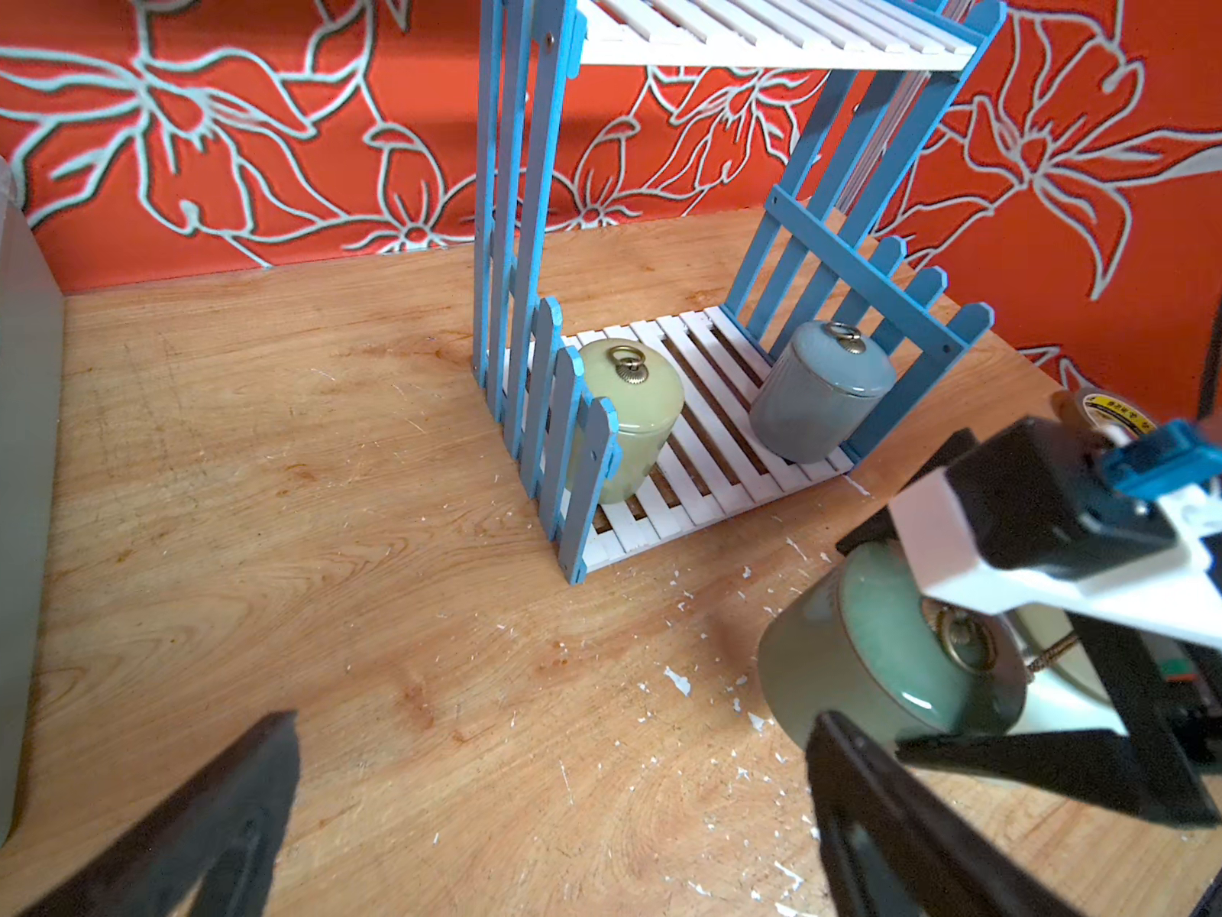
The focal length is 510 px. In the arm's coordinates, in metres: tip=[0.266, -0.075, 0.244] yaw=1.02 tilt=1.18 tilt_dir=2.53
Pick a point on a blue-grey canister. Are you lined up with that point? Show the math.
Blue-grey canister: pixel (831, 377)
Where the gripper would land if lowered vertically: (483, 848)
Offset right in the picture ≈ 0.232 m
Offset up in the picture ≈ 0.257 m
Picture right, in the arm's axes = (cos(yaw), sin(yaw)) = (cos(1.02), sin(1.02)) = (0.523, 0.852)
Picture up, in the arm's axes = (-sin(yaw), cos(yaw)) = (-0.852, 0.523)
Move = offset right × picture right + offset up × picture up = 0.232 × (0.523, 0.852) + 0.257 × (-0.852, 0.523) = (-0.098, 0.332) m
New position = tip + move = (0.266, -0.075) + (-0.098, 0.332) = (0.168, 0.257) m
Length of the move = √((-0.098)² + 0.332²) = 0.346 m
Lined up (within 0.02 m)? 0.346 ≥ 0.02, so no
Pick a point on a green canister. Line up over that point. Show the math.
Green canister: pixel (632, 374)
Where the gripper would land if lowered vertically: (483, 848)
Offset right in the picture ≈ 0.073 m
Offset up in the picture ≈ 0.223 m
Picture right, in the arm's axes = (cos(yaw), sin(yaw)) = (cos(1.02), sin(1.02)) = (0.523, 0.852)
Picture up, in the arm's axes = (-sin(yaw), cos(yaw)) = (-0.852, 0.523)
Move = offset right × picture right + offset up × picture up = 0.073 × (0.523, 0.852) + 0.223 × (-0.852, 0.523) = (-0.152, 0.179) m
New position = tip + move = (0.266, -0.075) + (-0.152, 0.179) = (0.114, 0.104) m
Length of the move = √((-0.152)² + 0.179²) = 0.235 m
Already lined up (within 0.02 m)? 0.235 ≥ 0.02, so no
